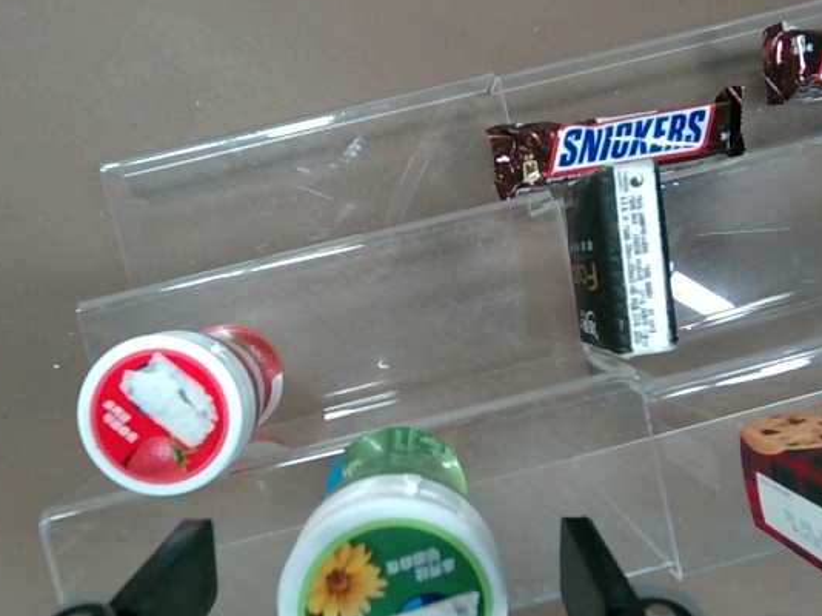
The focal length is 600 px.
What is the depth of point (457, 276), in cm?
36.8
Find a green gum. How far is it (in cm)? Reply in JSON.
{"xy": [394, 584], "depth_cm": 13.7}
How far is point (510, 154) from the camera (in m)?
0.33
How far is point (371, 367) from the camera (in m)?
0.37
